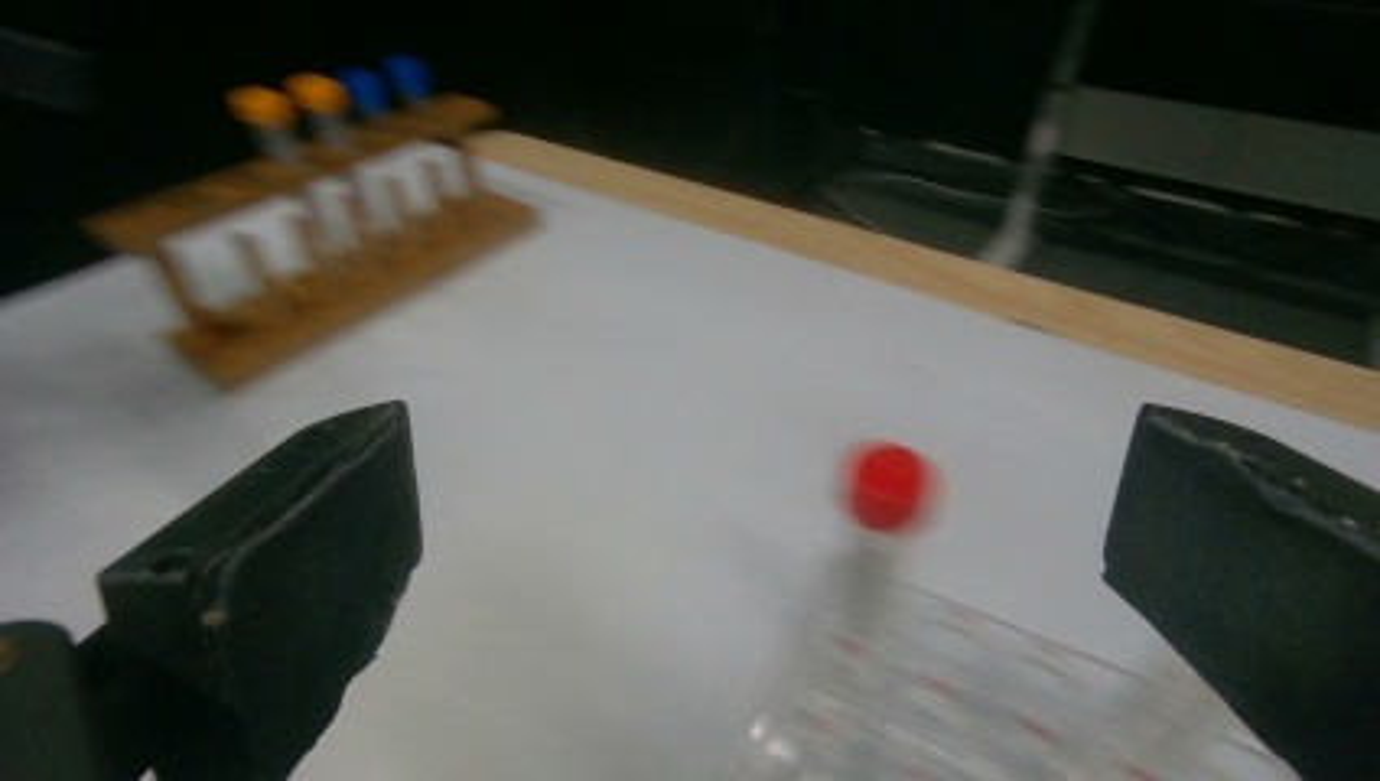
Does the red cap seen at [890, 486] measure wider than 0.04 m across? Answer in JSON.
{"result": false}
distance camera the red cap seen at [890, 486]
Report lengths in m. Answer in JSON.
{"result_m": 0.161}
